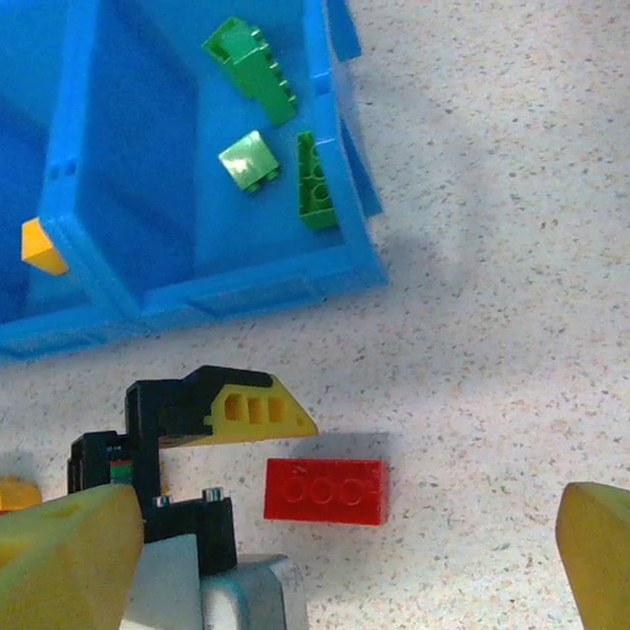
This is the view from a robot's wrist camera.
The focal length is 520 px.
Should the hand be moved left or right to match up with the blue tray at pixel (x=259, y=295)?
left
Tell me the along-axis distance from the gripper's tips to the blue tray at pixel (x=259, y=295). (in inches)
7.9
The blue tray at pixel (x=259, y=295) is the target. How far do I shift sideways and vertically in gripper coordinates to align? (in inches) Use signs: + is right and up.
[-1.9, -1.8]
